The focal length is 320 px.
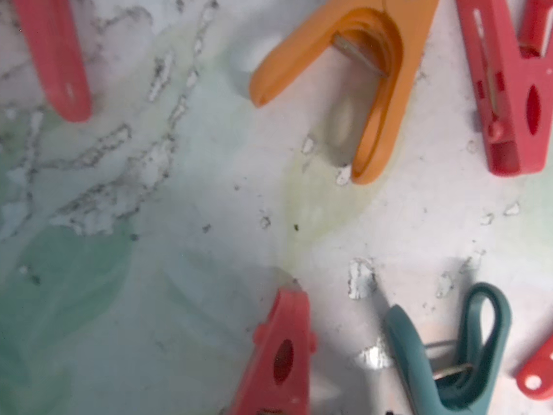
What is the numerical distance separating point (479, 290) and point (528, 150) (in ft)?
0.129

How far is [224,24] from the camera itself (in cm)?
8.4

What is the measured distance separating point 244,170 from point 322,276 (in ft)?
0.111

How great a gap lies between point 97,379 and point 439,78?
0.385 feet

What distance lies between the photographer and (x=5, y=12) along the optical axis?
0.082 m

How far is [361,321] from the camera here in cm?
9.1

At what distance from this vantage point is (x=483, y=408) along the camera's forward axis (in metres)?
0.082

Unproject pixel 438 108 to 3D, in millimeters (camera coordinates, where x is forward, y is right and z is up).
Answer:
(87, 46, 26)

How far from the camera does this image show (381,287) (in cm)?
9.0

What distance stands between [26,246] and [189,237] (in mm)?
35

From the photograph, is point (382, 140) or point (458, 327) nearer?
point (382, 140)

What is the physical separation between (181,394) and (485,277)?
95 mm

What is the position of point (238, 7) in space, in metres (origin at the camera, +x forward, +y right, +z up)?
(0.083, -0.008, 0.044)

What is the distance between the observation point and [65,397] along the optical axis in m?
0.089

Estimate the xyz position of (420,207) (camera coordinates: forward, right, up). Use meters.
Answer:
(0.089, 0.042, 0.000)

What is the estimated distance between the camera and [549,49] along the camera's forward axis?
0.077 meters

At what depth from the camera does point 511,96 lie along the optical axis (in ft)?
0.252

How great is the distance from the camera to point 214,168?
86 mm

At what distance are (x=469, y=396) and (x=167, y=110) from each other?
0.109 metres
